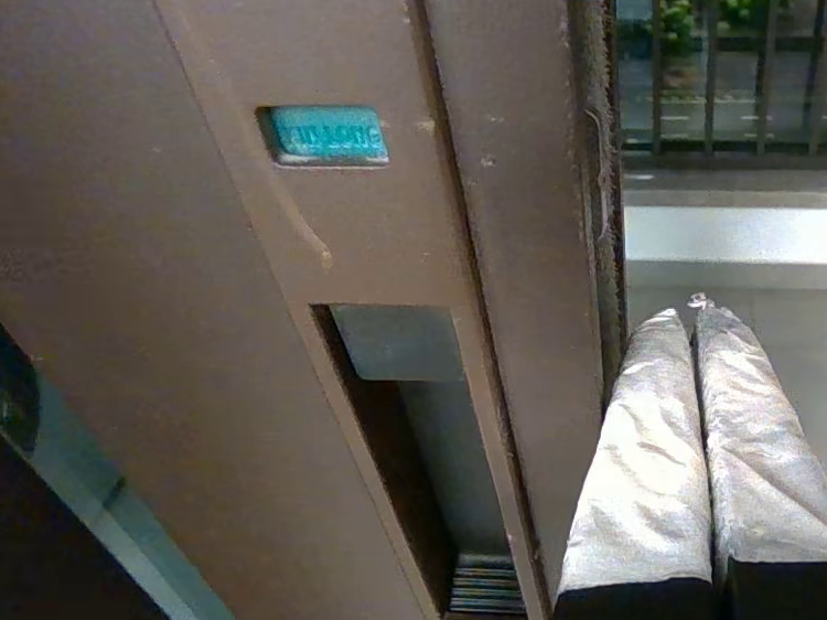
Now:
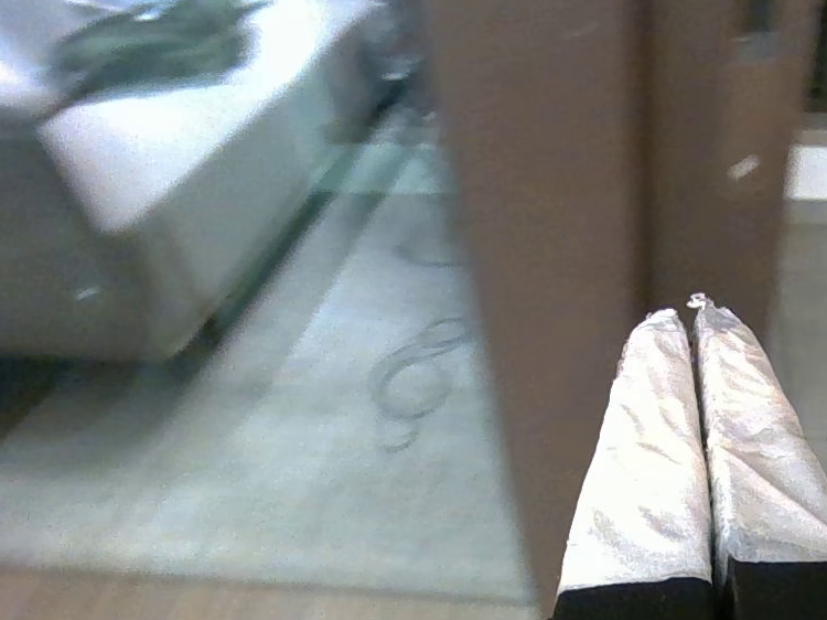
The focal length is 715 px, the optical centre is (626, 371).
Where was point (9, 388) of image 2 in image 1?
out of view
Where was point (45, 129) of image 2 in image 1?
out of view
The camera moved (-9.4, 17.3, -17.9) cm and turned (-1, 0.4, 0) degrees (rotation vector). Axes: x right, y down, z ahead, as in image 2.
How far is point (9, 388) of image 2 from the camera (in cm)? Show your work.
Match in image 1: out of view, so can't triangulate
Depth by eye ≈ 158.5 cm
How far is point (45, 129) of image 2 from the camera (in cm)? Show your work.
Match in image 1: out of view, so can't triangulate
Depth by eye ≈ 108.5 cm
